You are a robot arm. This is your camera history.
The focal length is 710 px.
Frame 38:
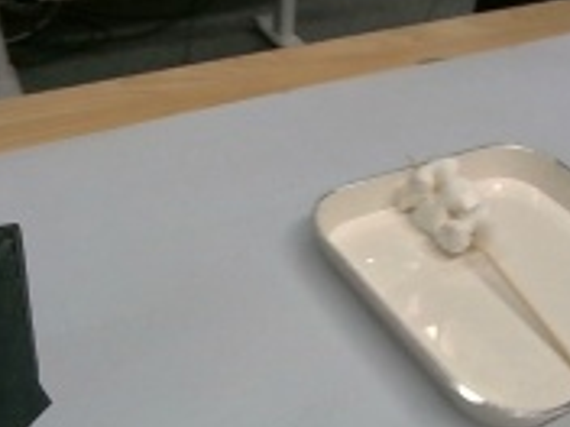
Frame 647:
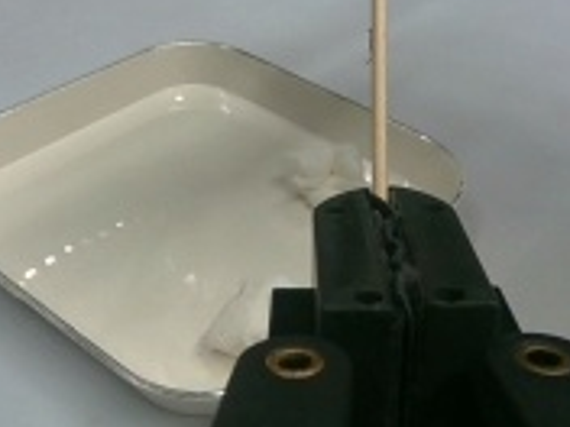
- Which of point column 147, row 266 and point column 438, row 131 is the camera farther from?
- Point column 438, row 131.
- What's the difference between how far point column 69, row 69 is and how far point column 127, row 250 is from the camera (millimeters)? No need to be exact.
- 90 millimetres.
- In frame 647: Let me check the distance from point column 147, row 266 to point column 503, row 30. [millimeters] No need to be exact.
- 263 millimetres.
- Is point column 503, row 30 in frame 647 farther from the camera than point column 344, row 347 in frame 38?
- Yes.
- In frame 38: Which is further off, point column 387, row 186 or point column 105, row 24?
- Point column 105, row 24.
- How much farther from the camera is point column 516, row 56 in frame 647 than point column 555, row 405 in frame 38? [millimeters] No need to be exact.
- 102 millimetres.
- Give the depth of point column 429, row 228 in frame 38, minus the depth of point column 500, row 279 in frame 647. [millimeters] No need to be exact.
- 108 millimetres.
